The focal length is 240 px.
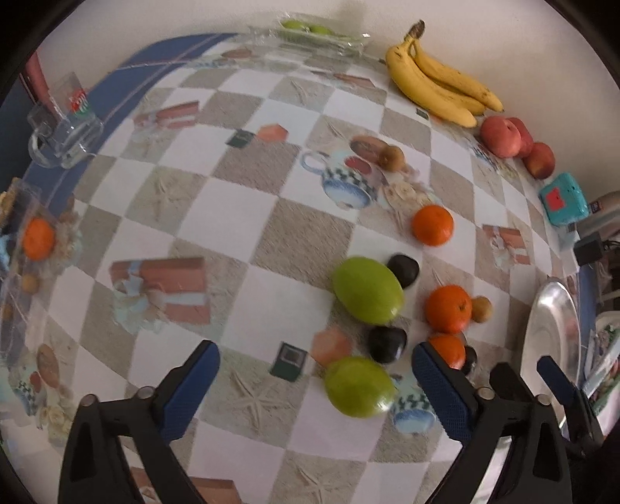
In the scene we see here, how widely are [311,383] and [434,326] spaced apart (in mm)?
101

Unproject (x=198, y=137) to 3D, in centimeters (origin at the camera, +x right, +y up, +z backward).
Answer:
(-11.6, 13.6, -19.0)

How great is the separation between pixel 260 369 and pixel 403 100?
1.190 ft

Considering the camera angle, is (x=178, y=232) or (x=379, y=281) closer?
(x=379, y=281)

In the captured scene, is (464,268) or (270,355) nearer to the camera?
(270,355)

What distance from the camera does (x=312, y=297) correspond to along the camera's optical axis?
0.169 metres

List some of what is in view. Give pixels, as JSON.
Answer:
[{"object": "glass mug", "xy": [64, 136]}, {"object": "orange", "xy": [37, 239]}]

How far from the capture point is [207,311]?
0.154 m

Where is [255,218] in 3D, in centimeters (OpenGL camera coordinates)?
(-4.5, 4.3, -17.8)

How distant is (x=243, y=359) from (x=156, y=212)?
0.461ft

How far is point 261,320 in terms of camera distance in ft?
0.521

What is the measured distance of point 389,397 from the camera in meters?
0.130

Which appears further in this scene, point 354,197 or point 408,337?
point 354,197

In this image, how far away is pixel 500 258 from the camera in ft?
0.690

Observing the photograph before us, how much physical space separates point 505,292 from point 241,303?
10.49 inches

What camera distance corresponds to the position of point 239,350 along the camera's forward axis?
0.151m

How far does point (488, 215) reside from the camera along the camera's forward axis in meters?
0.222

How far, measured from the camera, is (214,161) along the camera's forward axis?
18.6 cm
